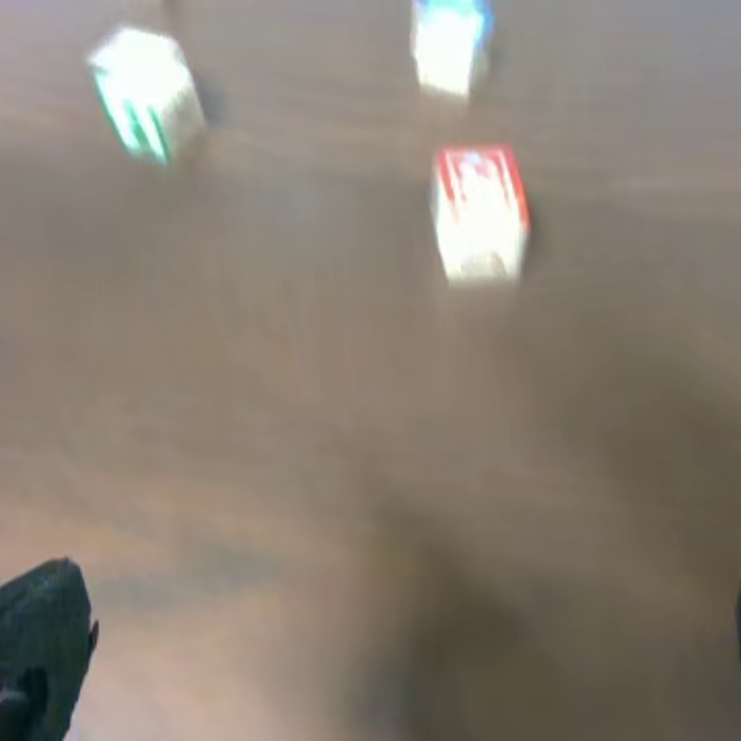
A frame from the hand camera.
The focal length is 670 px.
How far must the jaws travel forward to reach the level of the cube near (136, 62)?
252 mm
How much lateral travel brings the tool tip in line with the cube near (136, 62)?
left 120 mm
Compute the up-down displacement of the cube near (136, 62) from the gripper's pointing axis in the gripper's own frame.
up 72 mm
